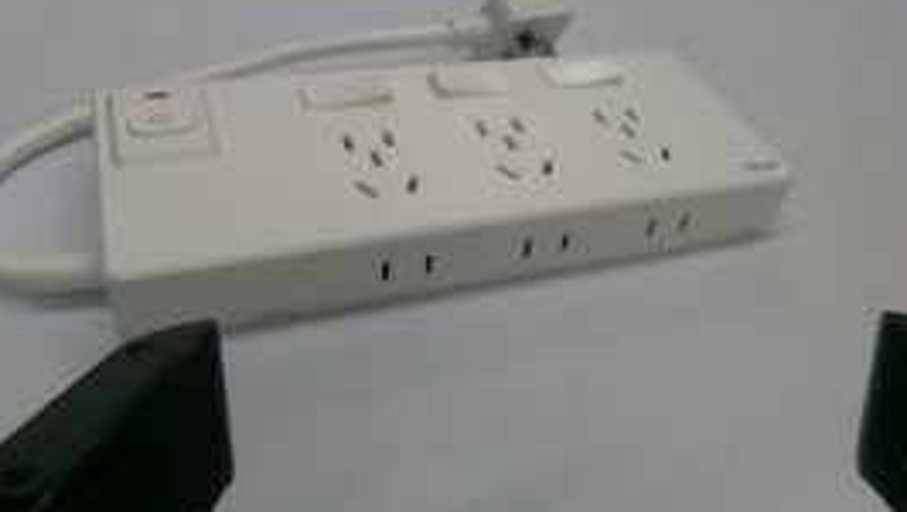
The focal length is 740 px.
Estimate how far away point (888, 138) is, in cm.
32.1
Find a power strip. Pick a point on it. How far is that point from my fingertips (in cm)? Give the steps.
Where the fingertips would meet: pixel (530, 356), depth ≈ 11.4 cm
Power strip: pixel (325, 192), depth ≈ 20.8 cm
Ahead = object depth - fingertip depth = 20.8 - 11.4 = 9.4 cm
Right of the fingertips ≈ -5.0 cm
Down from the fingertips ≈ -4.0 cm
Total distance = sqrt(ahead^2 + right^2 + down^2) = sqrt(9.4^2 + (-5.0)^2 + (-4.0)^2) = 11.4 cm
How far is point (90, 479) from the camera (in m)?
0.067
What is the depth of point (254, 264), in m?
0.190
